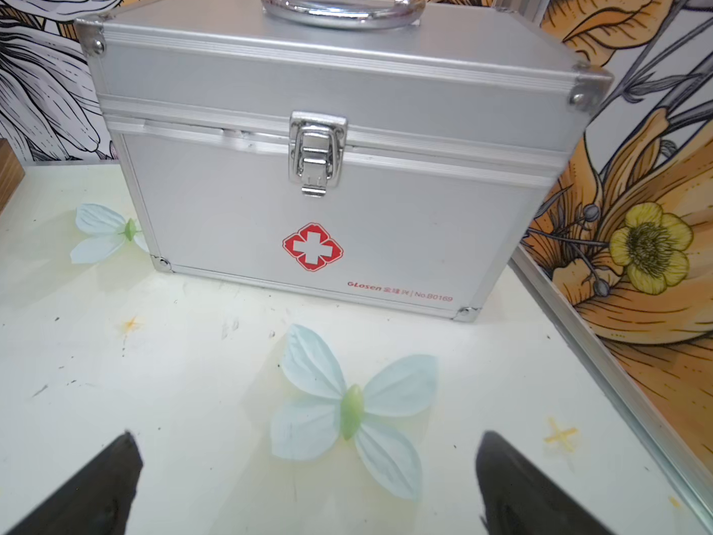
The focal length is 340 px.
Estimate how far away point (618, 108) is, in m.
0.283
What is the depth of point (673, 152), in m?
0.247
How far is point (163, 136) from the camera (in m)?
0.198
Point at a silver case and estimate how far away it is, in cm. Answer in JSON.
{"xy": [465, 101], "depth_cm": 16.0}
